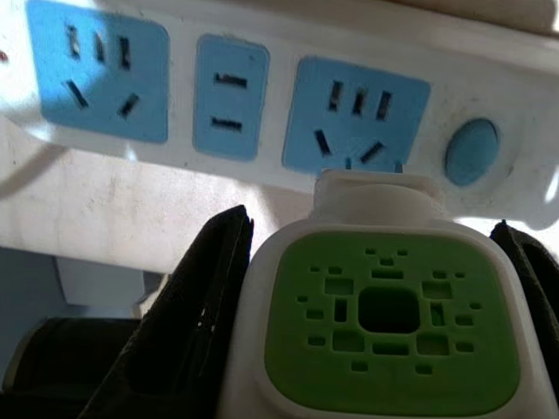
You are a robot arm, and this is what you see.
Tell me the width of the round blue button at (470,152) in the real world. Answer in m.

0.021 meters

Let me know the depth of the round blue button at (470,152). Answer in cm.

17.3 centimeters

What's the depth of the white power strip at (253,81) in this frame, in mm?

163 millimeters

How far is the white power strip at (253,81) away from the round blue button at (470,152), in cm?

7.0 centimeters

